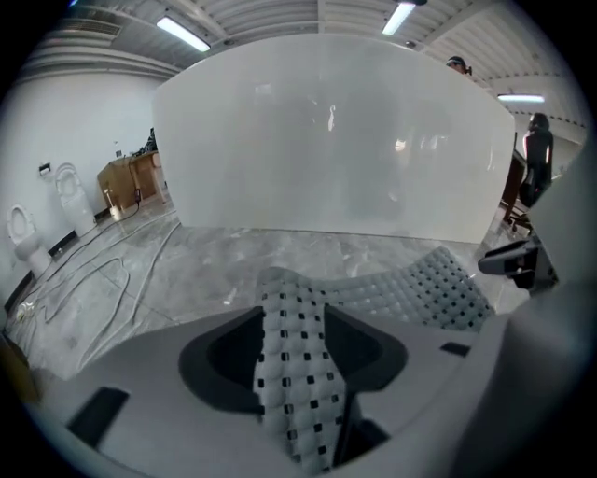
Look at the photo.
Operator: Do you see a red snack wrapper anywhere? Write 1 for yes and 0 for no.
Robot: 0
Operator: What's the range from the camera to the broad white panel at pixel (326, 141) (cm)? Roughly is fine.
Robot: Seen from the camera, the broad white panel at pixel (326, 141) lies at a depth of 31 centimeters.
